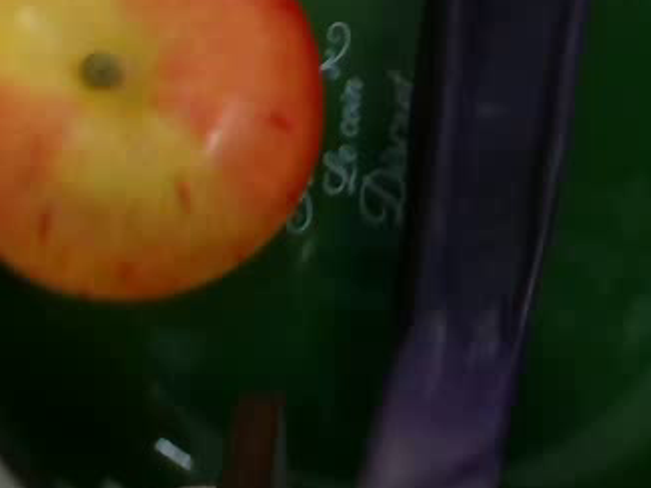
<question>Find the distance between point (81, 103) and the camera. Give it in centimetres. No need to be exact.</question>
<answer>I'd say 24 centimetres.</answer>
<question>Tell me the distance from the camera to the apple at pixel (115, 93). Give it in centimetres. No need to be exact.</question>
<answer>The camera is 24 centimetres from the apple at pixel (115, 93).</answer>
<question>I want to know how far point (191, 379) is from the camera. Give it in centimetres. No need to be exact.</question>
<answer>30 centimetres, roughly.</answer>
